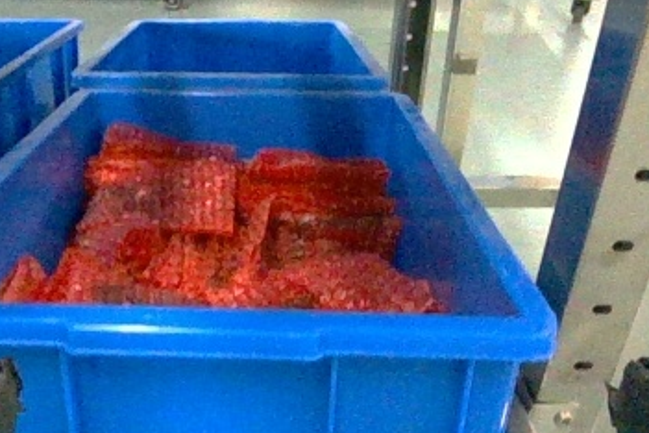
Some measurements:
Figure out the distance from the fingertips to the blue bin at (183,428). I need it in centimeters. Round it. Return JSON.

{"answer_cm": 29}

